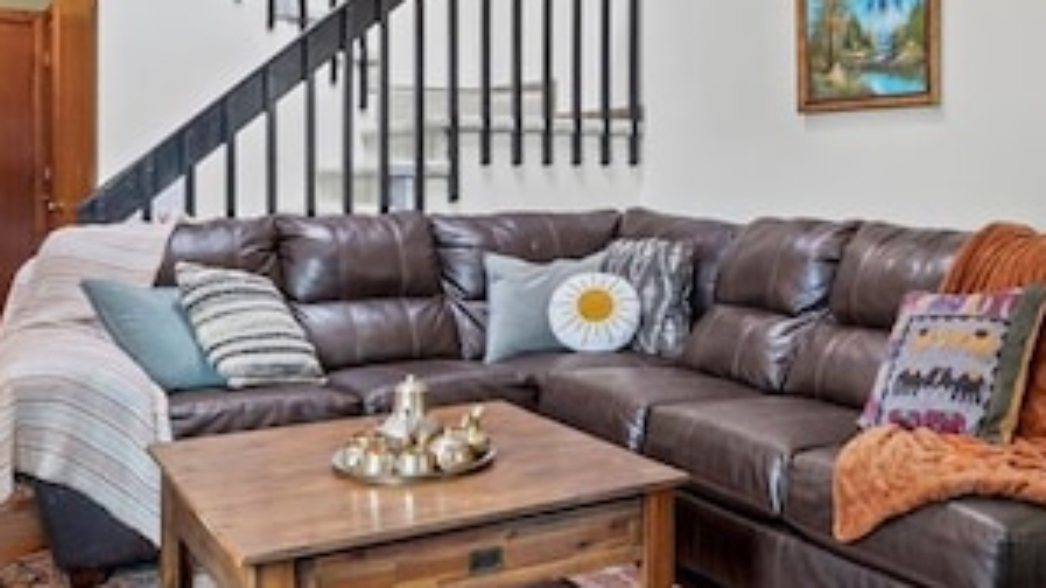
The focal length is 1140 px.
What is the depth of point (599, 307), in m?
4.05
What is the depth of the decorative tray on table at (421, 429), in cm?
246.1
